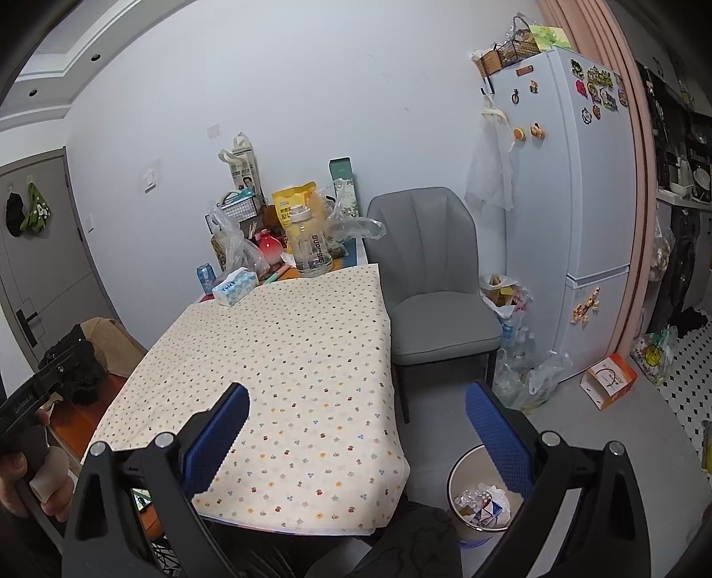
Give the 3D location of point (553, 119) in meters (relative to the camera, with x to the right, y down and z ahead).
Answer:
(0.677, -0.638, 0.584)

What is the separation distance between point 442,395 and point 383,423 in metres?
0.980

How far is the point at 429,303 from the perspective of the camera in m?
1.136

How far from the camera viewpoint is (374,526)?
23.2 centimetres

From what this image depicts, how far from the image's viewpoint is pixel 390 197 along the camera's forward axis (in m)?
1.151

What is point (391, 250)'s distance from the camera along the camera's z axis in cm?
114.0

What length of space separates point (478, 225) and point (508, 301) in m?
0.409

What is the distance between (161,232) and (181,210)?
0.203 m

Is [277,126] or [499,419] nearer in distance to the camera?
[499,419]

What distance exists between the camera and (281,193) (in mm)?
980

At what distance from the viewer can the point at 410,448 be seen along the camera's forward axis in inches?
40.18

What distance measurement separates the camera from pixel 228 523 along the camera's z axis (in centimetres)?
23.9

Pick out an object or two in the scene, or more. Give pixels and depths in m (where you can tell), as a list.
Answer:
- grey chair (434, 285): 1.203 m
- round white trash bin (479, 498): 0.597 m
- orange box (610, 378)
- fridge (574, 214): 0.681 m

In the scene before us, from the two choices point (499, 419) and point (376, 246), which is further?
point (376, 246)

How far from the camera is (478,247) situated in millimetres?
1290

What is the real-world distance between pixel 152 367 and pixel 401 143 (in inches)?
49.75

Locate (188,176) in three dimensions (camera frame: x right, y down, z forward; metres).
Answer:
(-0.853, -0.655, 1.092)
